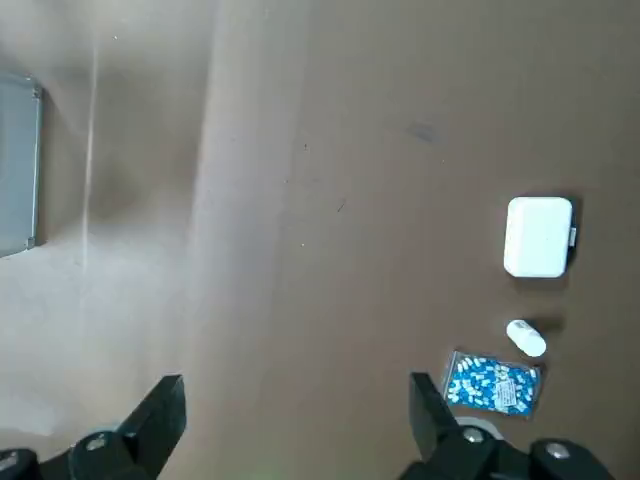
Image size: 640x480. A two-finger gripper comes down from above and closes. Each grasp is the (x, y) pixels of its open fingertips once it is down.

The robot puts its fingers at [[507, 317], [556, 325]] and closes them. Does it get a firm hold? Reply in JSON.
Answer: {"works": false, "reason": "slips"}

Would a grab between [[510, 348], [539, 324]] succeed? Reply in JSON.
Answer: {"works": true}

